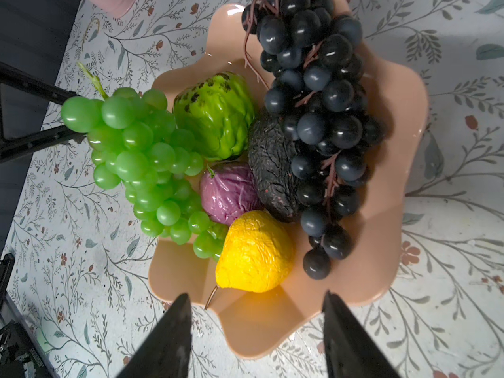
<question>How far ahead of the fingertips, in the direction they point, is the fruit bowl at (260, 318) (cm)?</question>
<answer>5.3 cm.</answer>
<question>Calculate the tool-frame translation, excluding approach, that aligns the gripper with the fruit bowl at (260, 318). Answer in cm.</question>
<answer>Left: 0.1 cm and down: 8.3 cm.</answer>
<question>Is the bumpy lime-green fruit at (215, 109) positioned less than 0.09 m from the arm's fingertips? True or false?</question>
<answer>False.</answer>
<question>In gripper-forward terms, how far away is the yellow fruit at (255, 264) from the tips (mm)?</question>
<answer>66 mm.</answer>
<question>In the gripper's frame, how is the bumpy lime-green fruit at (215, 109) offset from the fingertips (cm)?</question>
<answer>Left: 3.7 cm, up: 2.7 cm and forward: 13.9 cm.</answer>
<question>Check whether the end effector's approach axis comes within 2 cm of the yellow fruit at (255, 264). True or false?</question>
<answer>False.</answer>
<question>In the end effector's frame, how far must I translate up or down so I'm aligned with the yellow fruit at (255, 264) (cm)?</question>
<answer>Down: 5.0 cm.</answer>
